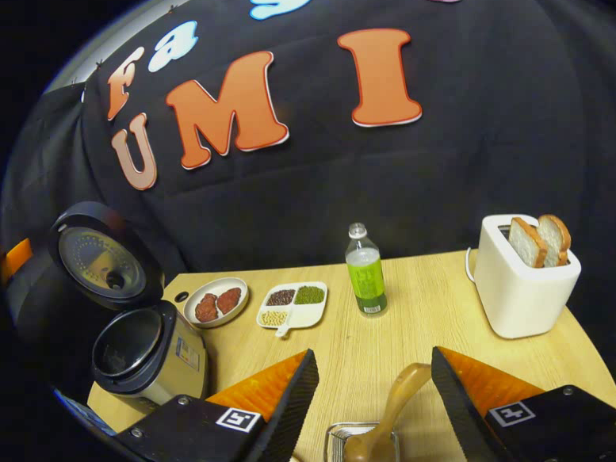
<question>distance camera the point at (425, 196)
[millimetres] A rough figure will do. Digits only.</question>
<answer>587</answer>
<question>Which object has the greater depth, the point at (402, 262) or the point at (293, 272)?</question>
<answer>point at (293, 272)</answer>
<question>Camera distance of the point at (457, 367) (millimetres)? A rough figure will do. Digits only.</question>
<answer>98</answer>
